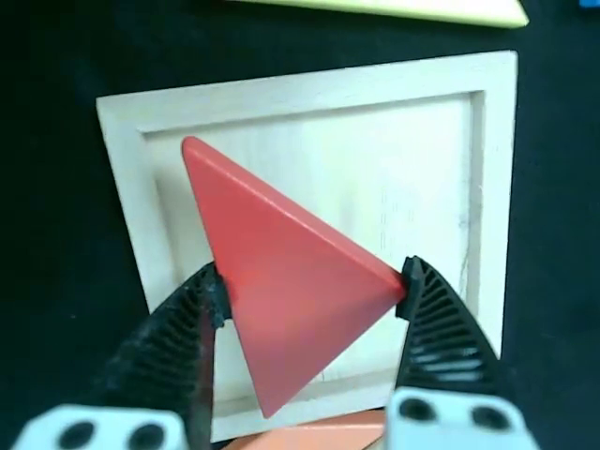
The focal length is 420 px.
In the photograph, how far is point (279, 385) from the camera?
139 millimetres

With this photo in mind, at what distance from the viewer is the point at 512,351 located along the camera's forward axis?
18.2 centimetres

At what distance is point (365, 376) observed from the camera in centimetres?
16.8

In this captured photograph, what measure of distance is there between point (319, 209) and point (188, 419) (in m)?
0.081

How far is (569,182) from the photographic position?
16.1 cm

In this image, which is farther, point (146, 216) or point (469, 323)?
point (146, 216)

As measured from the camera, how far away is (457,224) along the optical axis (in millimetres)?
156

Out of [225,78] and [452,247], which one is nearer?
[225,78]

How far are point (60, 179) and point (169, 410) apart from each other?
7.9cm

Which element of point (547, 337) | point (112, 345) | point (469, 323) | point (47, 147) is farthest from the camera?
point (547, 337)

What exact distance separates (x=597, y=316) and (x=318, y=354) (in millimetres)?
137

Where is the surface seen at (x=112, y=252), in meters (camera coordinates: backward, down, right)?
(-0.133, 0.011, -0.057)

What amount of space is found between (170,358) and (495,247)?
124mm

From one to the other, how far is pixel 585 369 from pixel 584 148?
4.14 inches

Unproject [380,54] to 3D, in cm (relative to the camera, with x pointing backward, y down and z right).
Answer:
(-13.2, -5.1, 2.7)

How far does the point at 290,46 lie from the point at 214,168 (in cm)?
4.8

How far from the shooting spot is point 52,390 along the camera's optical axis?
0.143m

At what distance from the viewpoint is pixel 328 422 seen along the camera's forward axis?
16.4 cm

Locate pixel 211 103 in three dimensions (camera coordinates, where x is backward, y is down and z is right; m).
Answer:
(-0.123, -0.033, -0.024)

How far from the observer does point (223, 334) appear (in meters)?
0.150

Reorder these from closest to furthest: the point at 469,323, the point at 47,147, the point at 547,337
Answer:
the point at 469,323 < the point at 47,147 < the point at 547,337

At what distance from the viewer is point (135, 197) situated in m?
0.127
